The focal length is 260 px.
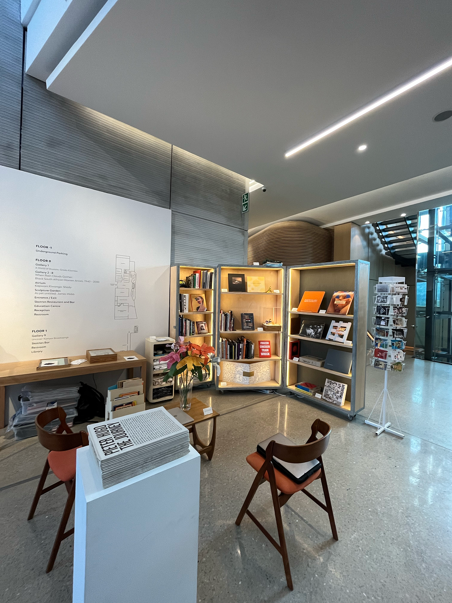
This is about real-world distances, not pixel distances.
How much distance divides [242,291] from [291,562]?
327cm

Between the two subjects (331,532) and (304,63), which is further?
(304,63)

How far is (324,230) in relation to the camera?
8758mm

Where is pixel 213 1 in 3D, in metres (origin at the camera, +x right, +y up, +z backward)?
(-0.10, 2.30, -1.99)

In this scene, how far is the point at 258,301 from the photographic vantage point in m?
4.75

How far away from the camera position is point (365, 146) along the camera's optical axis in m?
3.68

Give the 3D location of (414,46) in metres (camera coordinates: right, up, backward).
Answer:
(1.63, 2.21, -2.24)

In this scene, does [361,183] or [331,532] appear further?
[361,183]

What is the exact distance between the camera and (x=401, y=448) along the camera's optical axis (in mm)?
2939

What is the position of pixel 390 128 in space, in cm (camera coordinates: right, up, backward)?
(208, 219, -328)

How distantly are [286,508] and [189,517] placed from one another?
4.54ft

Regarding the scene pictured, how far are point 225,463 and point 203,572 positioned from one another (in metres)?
1.00

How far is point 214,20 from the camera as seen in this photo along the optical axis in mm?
2123

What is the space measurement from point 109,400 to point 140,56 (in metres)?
3.17

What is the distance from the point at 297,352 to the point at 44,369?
366 cm

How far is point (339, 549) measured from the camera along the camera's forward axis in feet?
5.70

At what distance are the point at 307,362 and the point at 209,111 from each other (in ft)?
12.2

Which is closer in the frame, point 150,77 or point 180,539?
point 180,539

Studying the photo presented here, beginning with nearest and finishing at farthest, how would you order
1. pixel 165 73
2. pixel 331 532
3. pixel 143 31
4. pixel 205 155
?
1. pixel 331 532
2. pixel 143 31
3. pixel 165 73
4. pixel 205 155

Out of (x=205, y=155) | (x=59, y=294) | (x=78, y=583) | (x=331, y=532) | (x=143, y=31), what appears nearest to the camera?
(x=78, y=583)

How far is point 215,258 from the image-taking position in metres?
5.19

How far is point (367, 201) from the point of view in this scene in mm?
6758

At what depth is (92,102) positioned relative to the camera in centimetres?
312
